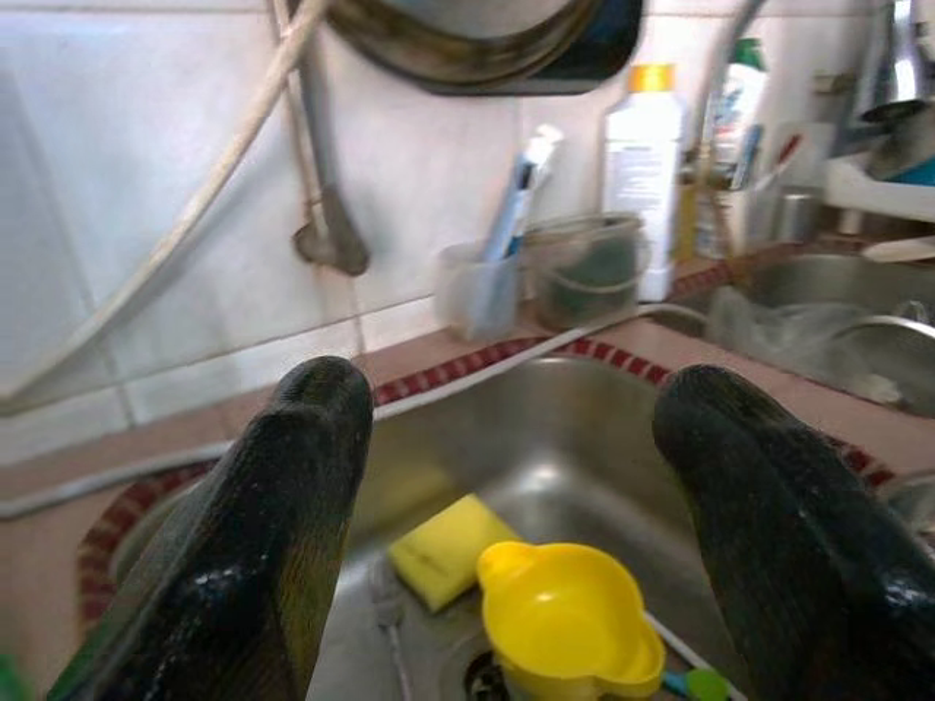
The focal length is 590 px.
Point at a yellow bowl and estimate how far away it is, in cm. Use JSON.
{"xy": [570, 634], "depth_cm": 41.2}
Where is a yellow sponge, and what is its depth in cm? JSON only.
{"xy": [436, 555], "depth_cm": 48.7}
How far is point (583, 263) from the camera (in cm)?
52.2
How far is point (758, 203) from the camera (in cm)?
74.9
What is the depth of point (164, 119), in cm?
39.1
